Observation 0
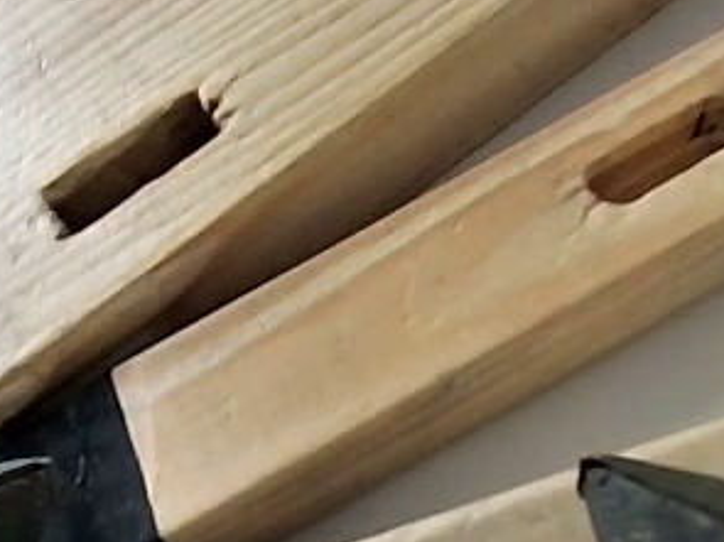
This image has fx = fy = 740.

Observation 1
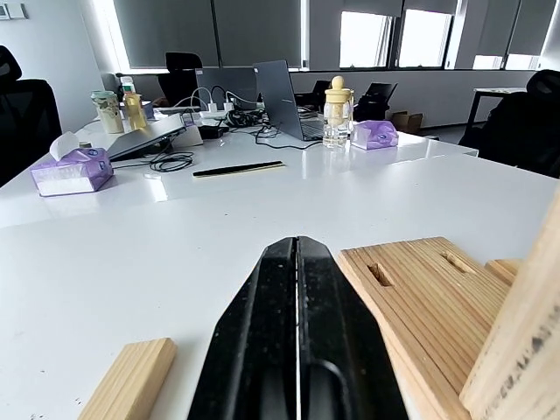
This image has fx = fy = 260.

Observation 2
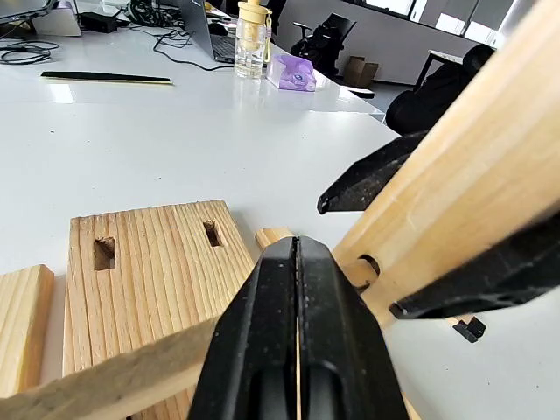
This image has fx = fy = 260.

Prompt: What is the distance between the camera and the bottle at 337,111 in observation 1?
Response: Estimated at 0.778 m.

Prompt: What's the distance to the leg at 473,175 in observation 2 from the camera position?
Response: Estimated at 0.076 m.

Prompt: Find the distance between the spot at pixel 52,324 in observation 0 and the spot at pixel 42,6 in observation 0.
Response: They're about 0.080 m apart.

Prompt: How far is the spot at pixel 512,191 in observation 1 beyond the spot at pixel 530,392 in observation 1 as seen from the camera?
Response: I'd say 0.389 m.

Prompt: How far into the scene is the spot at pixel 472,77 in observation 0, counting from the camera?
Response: I'd say 0.156 m.

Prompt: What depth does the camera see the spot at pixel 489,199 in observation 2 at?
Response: 0.076 m, roughly.

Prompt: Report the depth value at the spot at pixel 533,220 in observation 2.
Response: 0.074 m or so.

